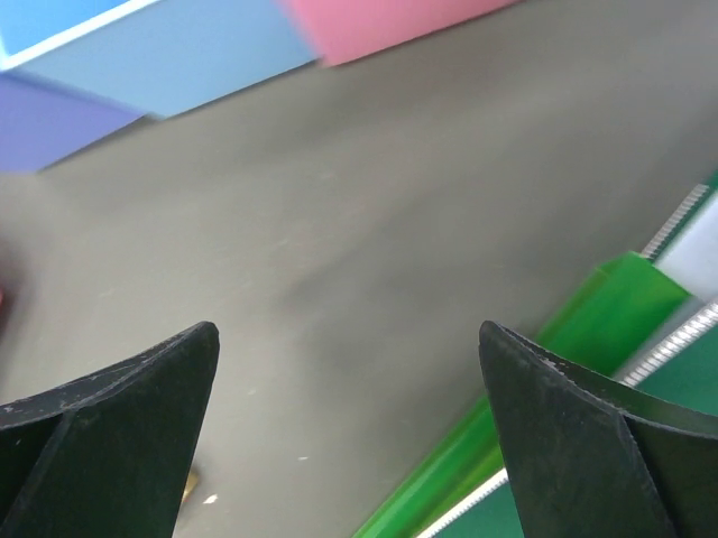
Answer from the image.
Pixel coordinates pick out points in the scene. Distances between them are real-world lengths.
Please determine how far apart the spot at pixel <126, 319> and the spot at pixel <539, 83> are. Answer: Estimated: 19.8 cm.
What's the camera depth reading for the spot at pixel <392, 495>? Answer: The camera is 18.8 cm from the spot at pixel <392, 495>.
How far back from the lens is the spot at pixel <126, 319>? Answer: I'd say 19.9 cm.
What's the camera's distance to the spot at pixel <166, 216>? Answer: About 18.9 cm from the camera.
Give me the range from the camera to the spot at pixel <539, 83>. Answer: Estimated at 15.9 cm.
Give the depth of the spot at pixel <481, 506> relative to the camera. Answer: 17.8 cm or so.
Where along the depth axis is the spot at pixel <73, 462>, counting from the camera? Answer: Approximately 7.3 cm.
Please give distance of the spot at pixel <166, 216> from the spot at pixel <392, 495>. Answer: Somewhere around 15.5 cm.
